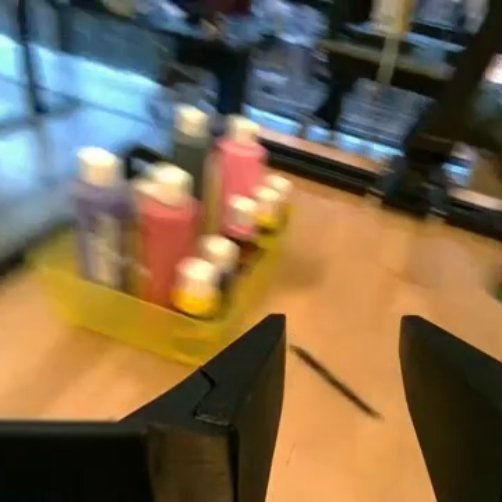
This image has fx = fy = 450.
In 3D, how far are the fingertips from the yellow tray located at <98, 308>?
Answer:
Distance is 351 mm.
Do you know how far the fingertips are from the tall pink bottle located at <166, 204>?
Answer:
295 mm in a straight line.
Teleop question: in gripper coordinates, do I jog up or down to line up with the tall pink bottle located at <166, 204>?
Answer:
Shift down.
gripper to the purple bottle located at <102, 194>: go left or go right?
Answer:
Confirmed: left.
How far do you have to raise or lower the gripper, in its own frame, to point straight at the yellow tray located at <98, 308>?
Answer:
For the arm to point straight at the yellow tray located at <98, 308>, its up/down shift in gripper coordinates is 127 mm down.
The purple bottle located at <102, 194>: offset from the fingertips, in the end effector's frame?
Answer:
The gripper should go 175 mm to the left, 24 mm down and 271 mm forward.
